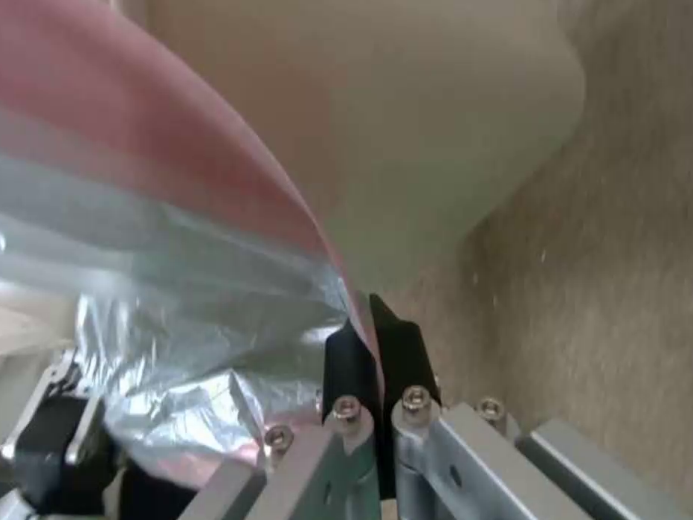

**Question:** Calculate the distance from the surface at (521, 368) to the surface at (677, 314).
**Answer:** 146 mm

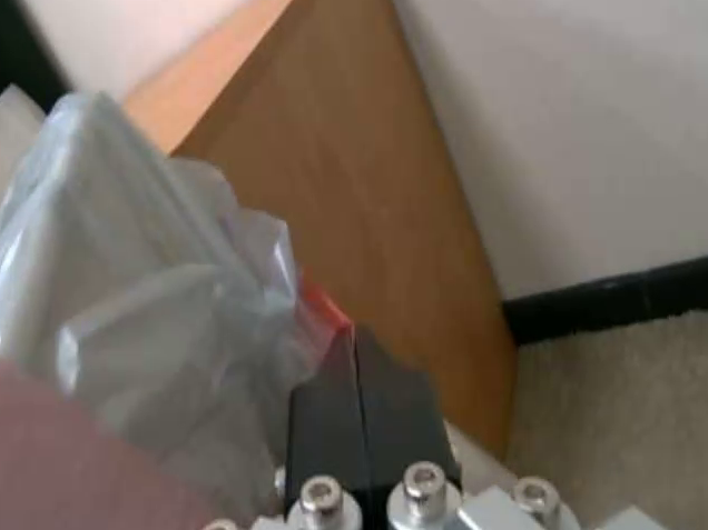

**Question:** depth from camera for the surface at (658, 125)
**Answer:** 532 mm

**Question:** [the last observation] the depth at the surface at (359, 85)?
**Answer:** 469 mm

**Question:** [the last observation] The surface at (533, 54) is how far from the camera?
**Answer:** 535 mm

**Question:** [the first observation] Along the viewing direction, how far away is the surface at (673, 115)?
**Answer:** 335 mm

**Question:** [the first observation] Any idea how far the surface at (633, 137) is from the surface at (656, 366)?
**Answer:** 168 mm

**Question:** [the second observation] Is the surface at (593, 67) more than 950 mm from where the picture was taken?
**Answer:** no

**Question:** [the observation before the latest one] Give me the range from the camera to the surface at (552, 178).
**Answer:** 409 mm

